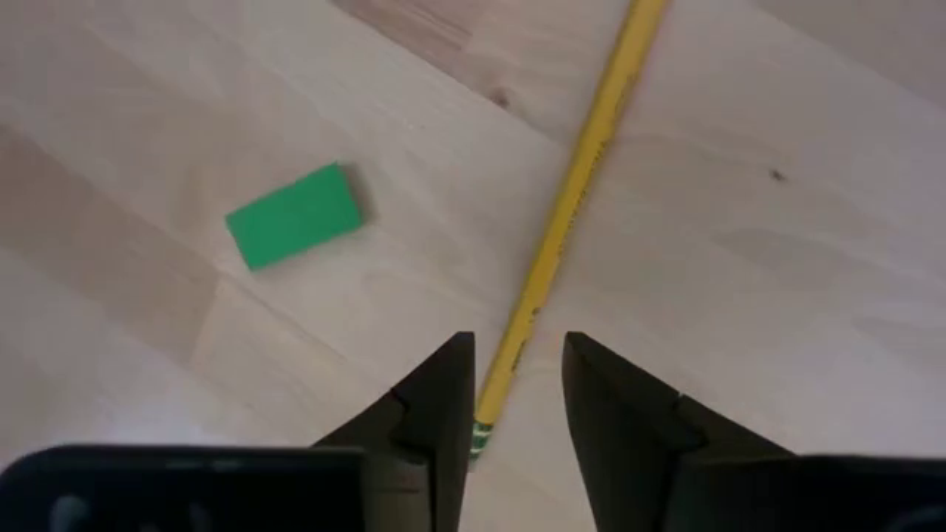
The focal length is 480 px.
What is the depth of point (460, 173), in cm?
13.4
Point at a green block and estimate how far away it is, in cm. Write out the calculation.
Location: (303, 213)
Endpoints: (280, 189), (308, 246)
Size in the image = sqrt((308 - 280)**2 + (246 - 189)**2) = 64 px
Actual size ~ 1.9 cm
Distance from the camera = focal length * actual size / size in the image = 480 * 1.9 / 64 = 14.2 cm
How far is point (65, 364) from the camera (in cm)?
19.9
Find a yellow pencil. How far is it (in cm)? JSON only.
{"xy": [628, 56], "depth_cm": 11.4}
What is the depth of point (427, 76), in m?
0.13
